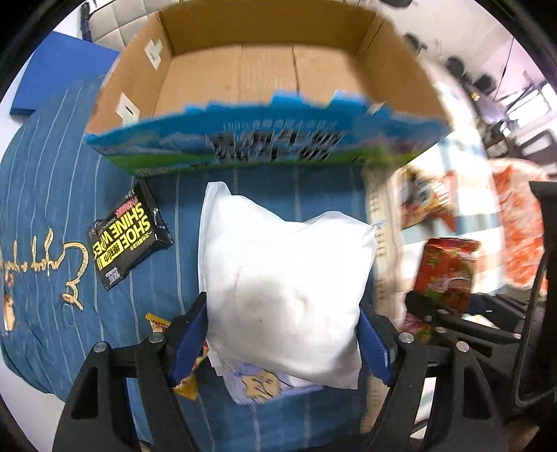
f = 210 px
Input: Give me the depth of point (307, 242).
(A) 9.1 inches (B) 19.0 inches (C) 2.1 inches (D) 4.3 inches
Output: (D)
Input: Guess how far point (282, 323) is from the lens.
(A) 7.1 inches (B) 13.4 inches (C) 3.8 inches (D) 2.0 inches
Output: (C)
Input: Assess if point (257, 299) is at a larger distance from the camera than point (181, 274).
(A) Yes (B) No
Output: (B)
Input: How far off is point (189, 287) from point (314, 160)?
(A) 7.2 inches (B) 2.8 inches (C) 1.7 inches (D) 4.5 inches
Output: (A)
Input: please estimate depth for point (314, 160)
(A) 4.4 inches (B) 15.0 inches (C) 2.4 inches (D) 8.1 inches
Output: (D)
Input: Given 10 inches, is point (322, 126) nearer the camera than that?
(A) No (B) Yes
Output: (B)
